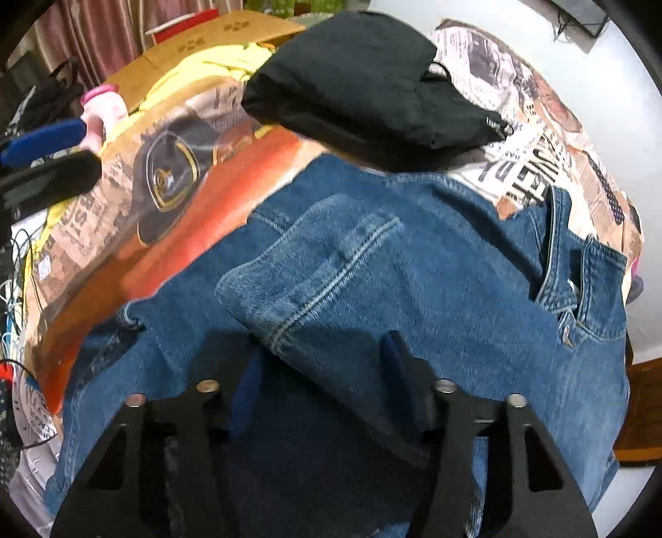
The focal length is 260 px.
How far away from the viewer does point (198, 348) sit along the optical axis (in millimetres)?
106

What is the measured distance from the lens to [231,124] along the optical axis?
0.246 m

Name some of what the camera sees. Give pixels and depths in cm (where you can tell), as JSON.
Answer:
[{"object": "blue denim garment", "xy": [372, 265]}, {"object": "printed bedspread", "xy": [174, 174], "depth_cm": 22.4}]

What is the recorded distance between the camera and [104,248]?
19.7 centimetres

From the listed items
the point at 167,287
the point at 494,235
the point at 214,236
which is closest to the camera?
the point at 167,287

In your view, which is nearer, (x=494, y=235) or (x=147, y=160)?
(x=494, y=235)

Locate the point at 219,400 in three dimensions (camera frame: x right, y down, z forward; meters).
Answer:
(-0.030, 0.037, 0.064)

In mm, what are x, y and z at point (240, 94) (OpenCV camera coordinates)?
(-101, -220, 244)

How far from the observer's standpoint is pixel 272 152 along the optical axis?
0.777ft

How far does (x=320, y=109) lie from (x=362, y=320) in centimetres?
22.2

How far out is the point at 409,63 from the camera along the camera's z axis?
20.4 cm

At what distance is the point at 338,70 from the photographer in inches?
7.39

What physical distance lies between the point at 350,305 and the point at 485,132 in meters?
0.208

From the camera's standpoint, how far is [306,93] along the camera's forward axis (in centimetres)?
21.5

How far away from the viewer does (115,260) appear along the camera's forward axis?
192 millimetres

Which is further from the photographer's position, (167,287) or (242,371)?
(167,287)

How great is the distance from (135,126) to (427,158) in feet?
1.086

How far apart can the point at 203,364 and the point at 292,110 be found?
266mm
